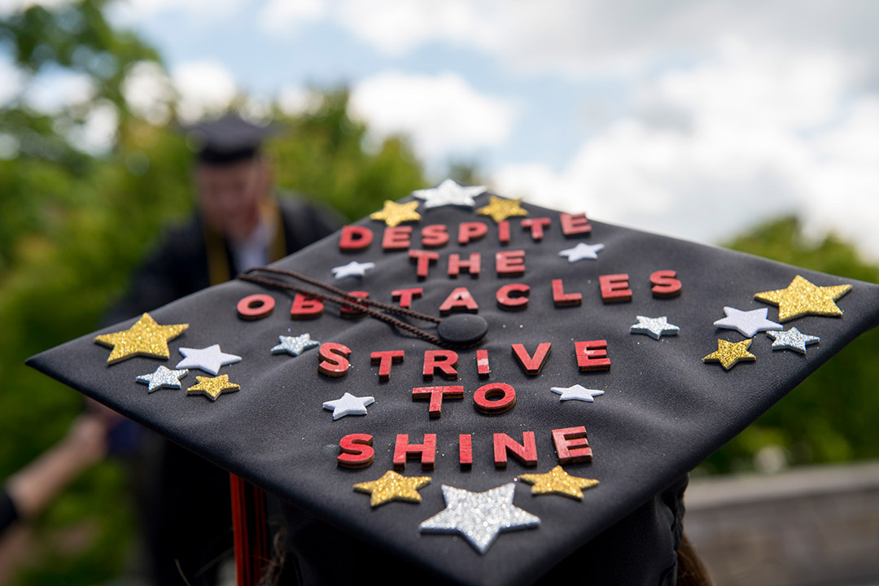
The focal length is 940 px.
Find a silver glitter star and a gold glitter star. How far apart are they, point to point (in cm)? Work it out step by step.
Silver glitter star: at (479, 515), depth: about 30.9 cm
Gold glitter star: at (804, 299), depth: about 38.2 cm
Gap in the image plane: about 15.2 cm
Depth gap = 38.2 - 30.9 = 7.3 cm
Distance = sqrt(gap in the image plane^2 + depth gap^2) = sqrt(15.2^2 + 7.3^2) = 16.9 cm
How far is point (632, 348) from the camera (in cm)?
37.5
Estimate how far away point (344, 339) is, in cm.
40.2
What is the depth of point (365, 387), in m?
0.38
